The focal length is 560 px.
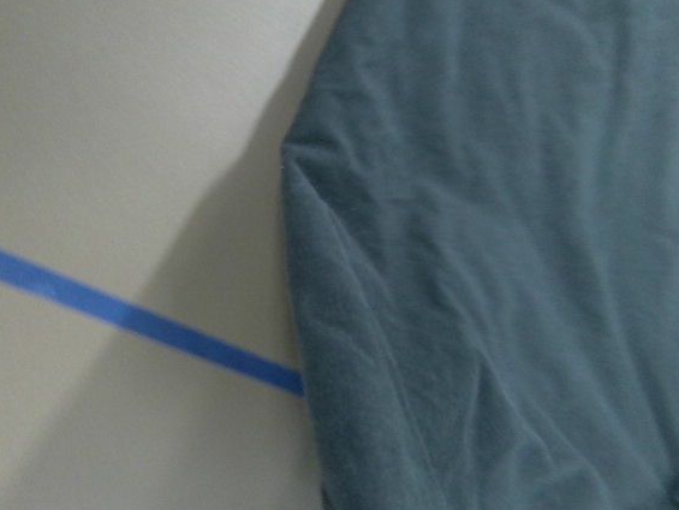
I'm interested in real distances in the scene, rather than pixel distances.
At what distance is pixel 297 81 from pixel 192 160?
0.057 m

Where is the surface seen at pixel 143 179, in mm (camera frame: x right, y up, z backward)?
(-78, 30, -223)

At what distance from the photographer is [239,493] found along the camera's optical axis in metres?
0.240

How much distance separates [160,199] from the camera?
225 mm

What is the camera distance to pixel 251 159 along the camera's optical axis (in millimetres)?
238

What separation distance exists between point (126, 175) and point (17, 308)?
0.208 feet

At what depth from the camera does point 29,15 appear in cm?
20.3

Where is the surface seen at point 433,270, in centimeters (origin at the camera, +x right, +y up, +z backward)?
(4.2, -0.7, -25.3)

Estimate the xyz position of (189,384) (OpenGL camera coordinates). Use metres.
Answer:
(-0.061, -0.052, -0.225)

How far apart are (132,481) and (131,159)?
0.128 metres

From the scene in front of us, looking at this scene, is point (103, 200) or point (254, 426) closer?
point (103, 200)

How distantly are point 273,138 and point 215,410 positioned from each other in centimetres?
11.7

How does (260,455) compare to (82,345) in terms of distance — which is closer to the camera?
(82,345)

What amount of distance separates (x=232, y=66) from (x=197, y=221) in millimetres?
67

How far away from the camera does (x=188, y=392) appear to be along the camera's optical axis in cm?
22.5

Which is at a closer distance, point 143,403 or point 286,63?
point 143,403

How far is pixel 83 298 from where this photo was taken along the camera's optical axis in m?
0.207

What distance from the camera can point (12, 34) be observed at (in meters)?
0.201

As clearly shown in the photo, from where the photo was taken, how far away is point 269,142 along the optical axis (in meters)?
0.240

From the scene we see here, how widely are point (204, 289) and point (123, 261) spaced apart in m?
0.034

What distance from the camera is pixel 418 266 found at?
251mm
